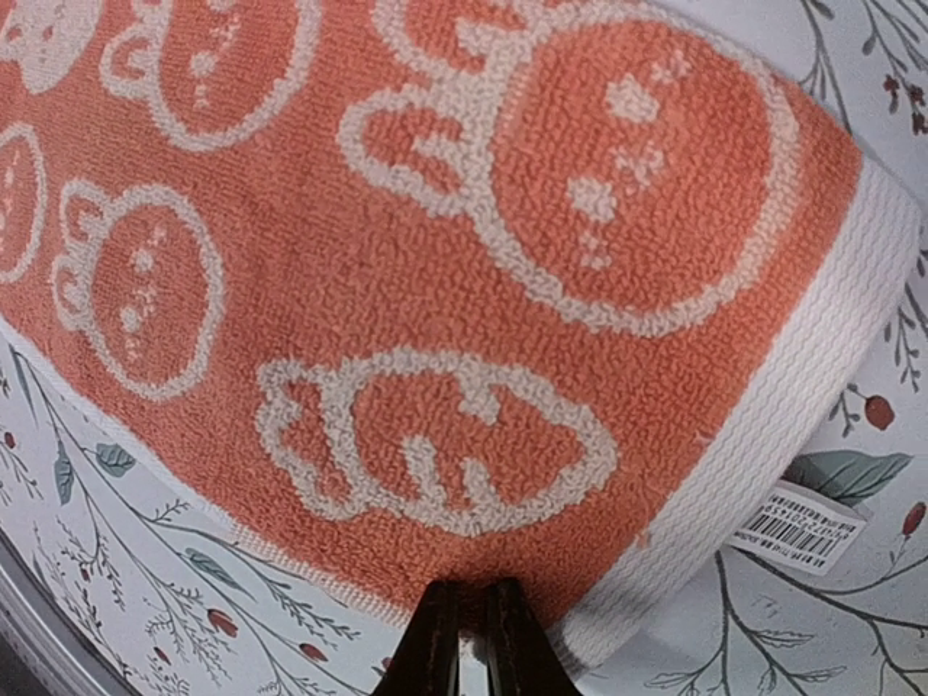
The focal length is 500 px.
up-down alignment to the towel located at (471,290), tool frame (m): up: 0.061
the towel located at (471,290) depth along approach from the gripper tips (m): 0.012
